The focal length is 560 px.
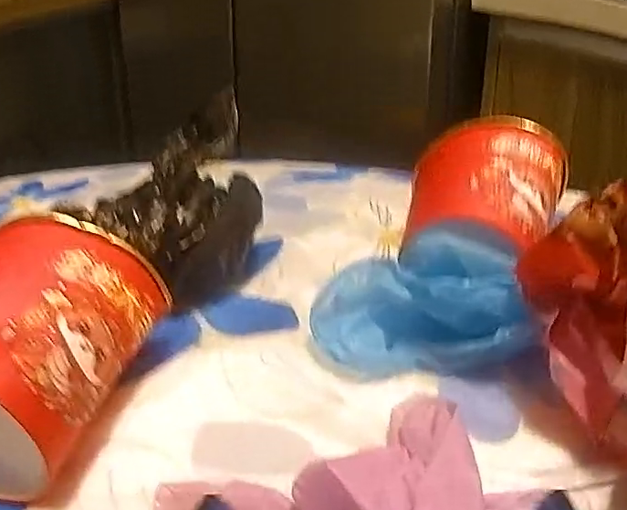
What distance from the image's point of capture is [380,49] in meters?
0.776

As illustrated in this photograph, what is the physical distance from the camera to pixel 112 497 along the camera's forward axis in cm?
14.9

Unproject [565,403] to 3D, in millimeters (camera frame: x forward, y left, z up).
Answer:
(179, -88, -50)

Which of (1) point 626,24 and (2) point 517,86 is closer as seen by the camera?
(1) point 626,24

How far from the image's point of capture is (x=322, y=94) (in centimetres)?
86.4

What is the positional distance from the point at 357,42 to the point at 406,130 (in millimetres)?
151

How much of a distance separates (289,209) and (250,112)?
68.5cm

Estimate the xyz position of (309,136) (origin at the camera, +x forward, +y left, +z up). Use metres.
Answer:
(0.911, 0.009, 0.194)

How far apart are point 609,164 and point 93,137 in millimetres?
1073

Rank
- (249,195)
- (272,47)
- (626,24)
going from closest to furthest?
(249,195), (626,24), (272,47)

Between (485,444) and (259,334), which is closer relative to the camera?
(485,444)

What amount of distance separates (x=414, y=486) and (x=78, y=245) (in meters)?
0.136

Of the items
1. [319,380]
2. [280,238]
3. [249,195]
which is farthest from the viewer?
[280,238]

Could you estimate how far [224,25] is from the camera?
3.014 feet

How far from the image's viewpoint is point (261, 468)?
15.9 centimetres

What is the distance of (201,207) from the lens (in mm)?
237

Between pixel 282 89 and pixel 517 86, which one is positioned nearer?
pixel 517 86

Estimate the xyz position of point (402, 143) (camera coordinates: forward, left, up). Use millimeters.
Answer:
(821, -128, 168)

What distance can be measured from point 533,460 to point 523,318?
47mm

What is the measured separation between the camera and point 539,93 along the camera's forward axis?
31.06 inches

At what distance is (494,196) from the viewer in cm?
20.2

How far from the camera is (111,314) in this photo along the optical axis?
0.174 m

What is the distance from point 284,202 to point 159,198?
106mm
